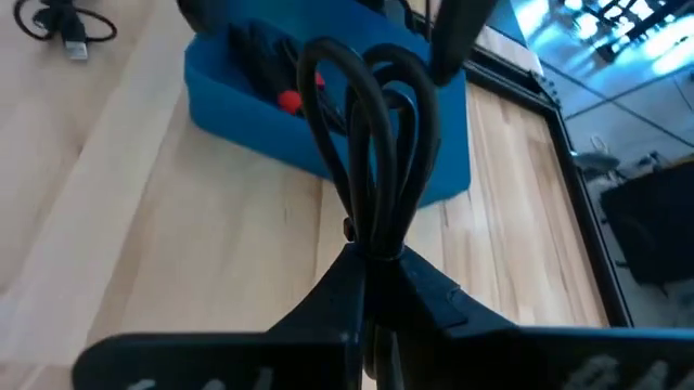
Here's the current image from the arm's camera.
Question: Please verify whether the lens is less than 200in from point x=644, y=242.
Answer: yep

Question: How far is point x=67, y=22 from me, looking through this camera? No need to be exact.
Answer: 27cm.

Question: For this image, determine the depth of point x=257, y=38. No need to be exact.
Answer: 34cm or so.

